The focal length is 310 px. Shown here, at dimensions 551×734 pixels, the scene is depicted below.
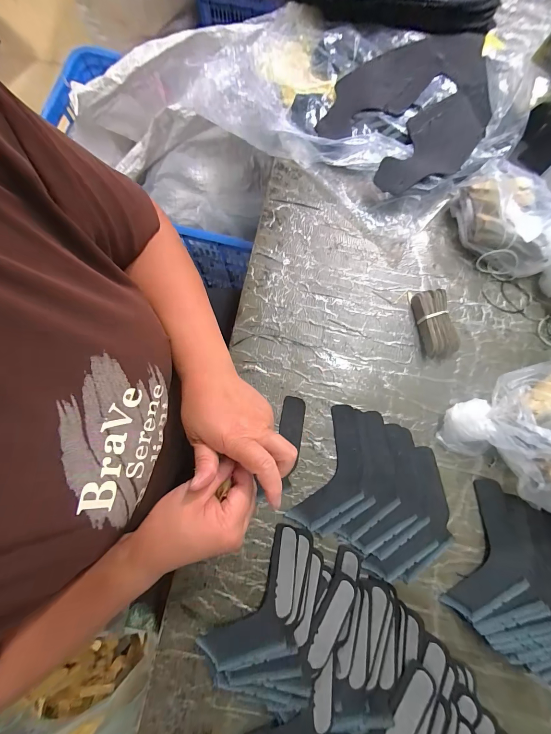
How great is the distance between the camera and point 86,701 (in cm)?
52.7

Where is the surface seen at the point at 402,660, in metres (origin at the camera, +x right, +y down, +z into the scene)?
(0.130, 0.300, 0.312)

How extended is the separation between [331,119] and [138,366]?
456 mm

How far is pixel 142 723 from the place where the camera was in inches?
12.59

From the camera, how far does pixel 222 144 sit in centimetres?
64.4

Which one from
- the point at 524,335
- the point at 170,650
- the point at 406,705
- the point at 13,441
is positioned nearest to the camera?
the point at 13,441

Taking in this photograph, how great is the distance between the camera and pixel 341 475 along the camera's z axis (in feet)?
1.235

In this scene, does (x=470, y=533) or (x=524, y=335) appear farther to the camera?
(x=524, y=335)

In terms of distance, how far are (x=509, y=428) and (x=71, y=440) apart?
0.431 meters

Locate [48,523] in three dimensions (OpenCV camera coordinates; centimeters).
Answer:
(-15.4, 10.7, 20.8)

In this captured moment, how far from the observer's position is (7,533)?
0.188 m

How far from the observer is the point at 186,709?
32.7 centimetres

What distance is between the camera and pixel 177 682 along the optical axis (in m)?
0.326

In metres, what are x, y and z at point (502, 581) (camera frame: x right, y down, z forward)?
(0.256, 0.242, 0.344)

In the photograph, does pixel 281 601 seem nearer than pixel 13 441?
No

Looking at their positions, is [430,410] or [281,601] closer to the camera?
[281,601]

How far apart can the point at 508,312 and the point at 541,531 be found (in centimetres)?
27.7

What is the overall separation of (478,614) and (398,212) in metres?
0.510

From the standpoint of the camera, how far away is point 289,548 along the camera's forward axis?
1.164 feet

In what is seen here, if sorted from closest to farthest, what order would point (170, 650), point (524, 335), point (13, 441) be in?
point (13, 441) → point (170, 650) → point (524, 335)

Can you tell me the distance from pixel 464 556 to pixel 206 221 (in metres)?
0.734

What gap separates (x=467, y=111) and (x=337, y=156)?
20.4 centimetres

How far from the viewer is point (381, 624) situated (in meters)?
0.325
